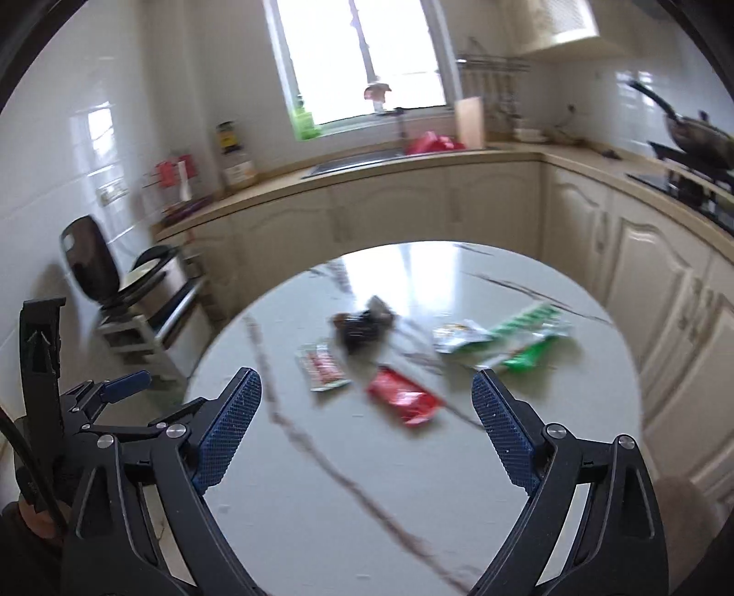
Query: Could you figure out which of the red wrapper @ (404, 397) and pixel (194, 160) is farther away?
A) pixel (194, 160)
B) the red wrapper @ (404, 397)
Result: A
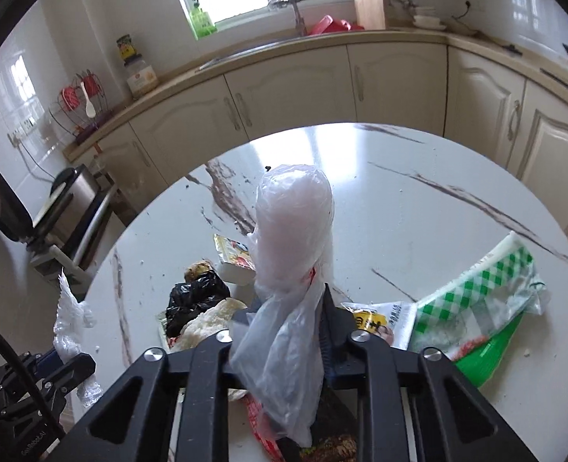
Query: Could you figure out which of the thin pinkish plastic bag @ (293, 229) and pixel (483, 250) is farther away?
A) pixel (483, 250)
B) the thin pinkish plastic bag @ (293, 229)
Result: A
